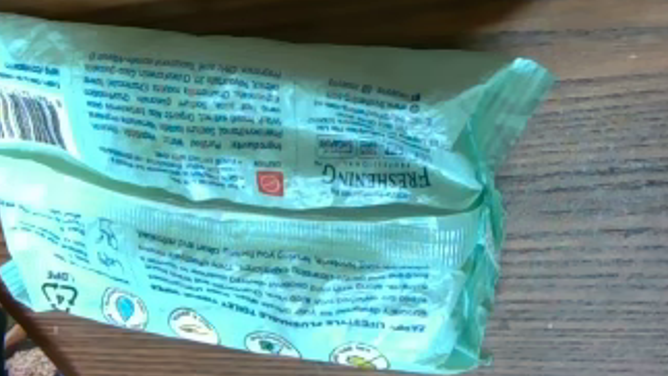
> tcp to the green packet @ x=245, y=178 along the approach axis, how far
3.8 centimeters
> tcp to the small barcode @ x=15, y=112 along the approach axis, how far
5.4 centimeters
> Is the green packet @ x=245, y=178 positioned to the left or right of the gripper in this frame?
Left
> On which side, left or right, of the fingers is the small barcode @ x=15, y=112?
Left
